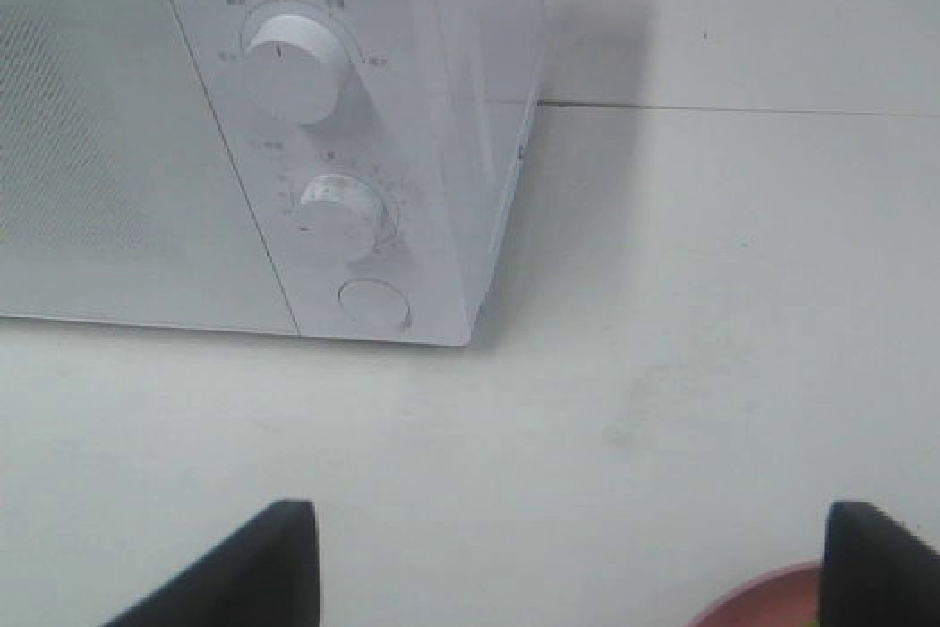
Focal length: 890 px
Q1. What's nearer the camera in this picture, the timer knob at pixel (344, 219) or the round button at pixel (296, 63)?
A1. the round button

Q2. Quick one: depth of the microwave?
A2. roughly 38 centimeters

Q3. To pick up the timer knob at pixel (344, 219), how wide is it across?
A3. roughly 4 centimeters

